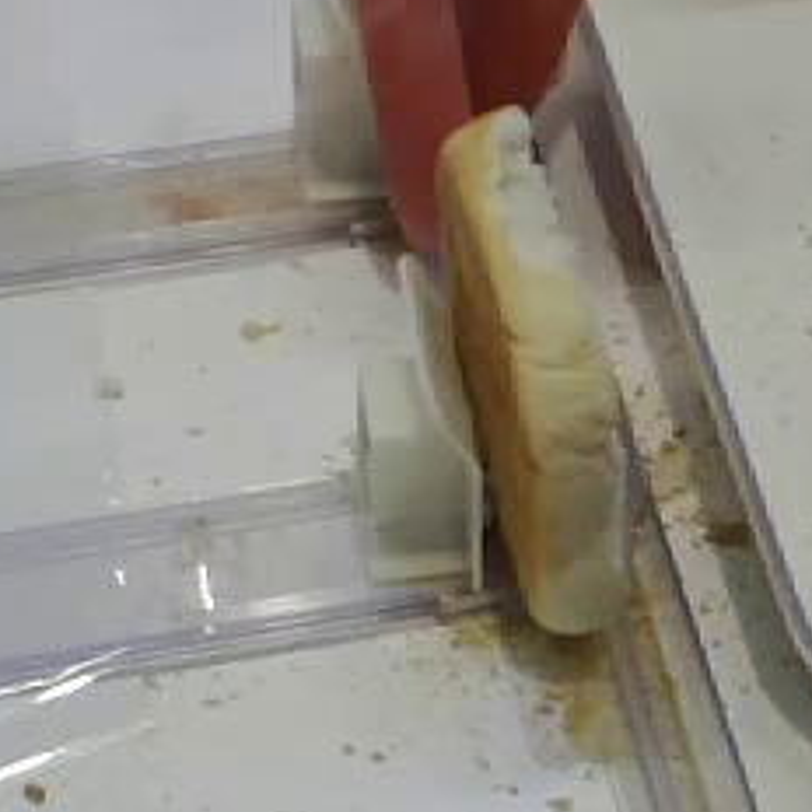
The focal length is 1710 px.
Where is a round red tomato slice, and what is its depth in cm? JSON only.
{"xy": [407, 1], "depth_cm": 31.8}
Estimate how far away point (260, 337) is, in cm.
36.4
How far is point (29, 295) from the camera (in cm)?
37.3
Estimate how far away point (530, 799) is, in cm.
30.2
